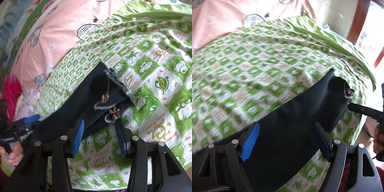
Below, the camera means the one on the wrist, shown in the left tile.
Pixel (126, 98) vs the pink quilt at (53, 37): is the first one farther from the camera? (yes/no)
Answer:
No.
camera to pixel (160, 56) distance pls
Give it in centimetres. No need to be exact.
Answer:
11
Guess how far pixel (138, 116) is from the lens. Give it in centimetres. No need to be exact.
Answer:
10
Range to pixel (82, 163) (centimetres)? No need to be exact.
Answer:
13
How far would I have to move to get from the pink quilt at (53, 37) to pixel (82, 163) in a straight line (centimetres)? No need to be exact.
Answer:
71
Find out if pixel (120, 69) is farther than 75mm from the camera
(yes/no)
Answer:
Yes.
